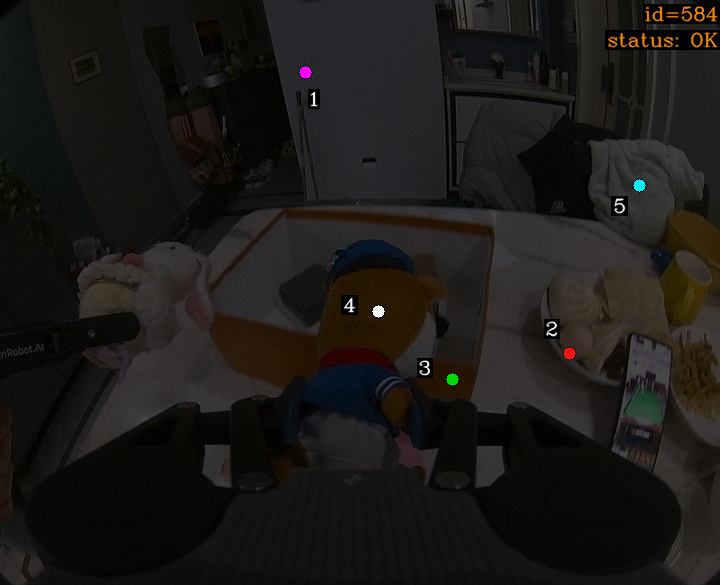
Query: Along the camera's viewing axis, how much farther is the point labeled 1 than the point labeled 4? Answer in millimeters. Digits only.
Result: 1337
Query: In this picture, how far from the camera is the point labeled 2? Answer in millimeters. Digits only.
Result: 337
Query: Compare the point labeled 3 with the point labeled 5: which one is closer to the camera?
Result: point labeled 3
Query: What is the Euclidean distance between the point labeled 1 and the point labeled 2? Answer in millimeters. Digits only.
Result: 1850
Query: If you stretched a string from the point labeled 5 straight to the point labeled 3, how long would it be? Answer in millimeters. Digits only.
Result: 640
